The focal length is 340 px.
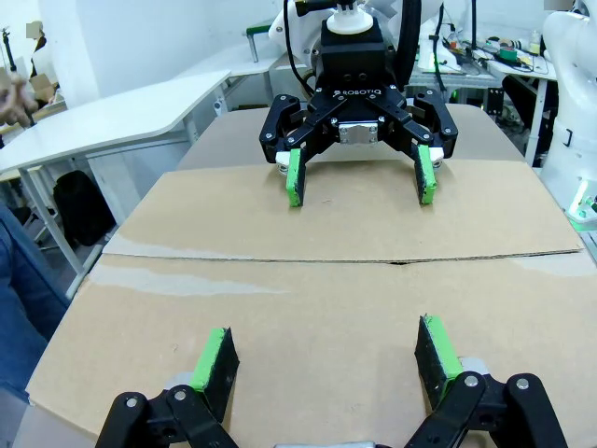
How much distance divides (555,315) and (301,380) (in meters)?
0.134

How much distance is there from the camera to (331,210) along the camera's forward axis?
0.226 metres

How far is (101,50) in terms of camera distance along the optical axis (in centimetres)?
130.2

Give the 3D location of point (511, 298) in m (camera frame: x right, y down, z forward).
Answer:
(0.112, 0.036, 0.151)

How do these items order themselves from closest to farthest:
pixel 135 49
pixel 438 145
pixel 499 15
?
1. pixel 438 145
2. pixel 135 49
3. pixel 499 15

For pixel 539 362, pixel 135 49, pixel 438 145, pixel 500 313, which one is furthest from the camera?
pixel 135 49

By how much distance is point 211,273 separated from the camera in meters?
0.195

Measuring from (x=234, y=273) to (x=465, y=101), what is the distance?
1.940 m

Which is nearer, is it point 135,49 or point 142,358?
point 142,358

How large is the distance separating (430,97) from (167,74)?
2.121 meters

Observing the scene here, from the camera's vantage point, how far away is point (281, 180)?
29.7cm

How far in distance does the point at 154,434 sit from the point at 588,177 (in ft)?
2.360

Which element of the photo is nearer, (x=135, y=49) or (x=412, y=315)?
(x=412, y=315)

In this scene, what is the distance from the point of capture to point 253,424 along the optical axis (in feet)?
0.408

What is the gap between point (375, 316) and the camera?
0.520ft

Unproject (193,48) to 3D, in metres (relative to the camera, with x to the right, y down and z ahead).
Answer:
(-0.798, -1.377, 2.238)

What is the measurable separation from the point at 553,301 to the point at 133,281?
0.249m

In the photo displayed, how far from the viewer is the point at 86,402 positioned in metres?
0.136

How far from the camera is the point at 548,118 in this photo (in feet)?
4.942

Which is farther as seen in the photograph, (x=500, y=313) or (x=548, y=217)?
(x=548, y=217)

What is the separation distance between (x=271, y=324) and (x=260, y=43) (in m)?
2.014

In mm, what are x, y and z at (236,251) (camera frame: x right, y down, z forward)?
(-38, 14, 207)

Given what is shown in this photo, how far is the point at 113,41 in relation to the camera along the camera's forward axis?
137.8 centimetres
